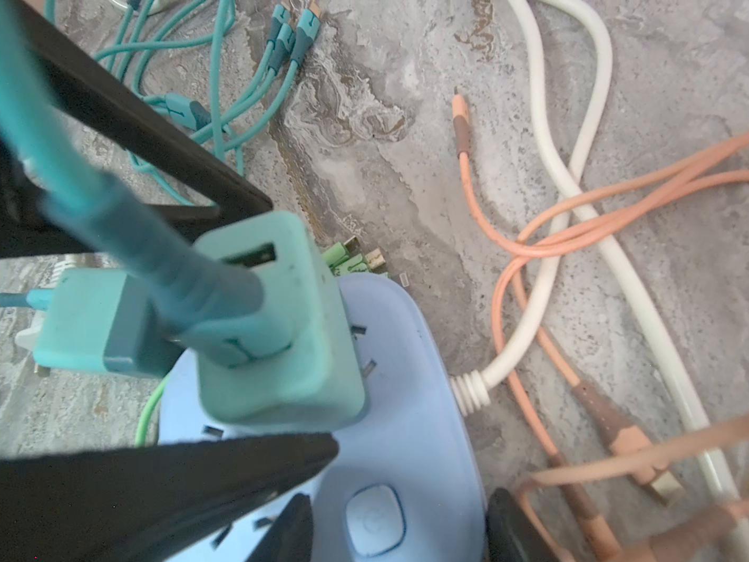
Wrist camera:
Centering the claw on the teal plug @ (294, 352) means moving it 2 centimetres left and 5 centimetres up.
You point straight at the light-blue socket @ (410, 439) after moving 0 centimetres right and 1 centimetre up.
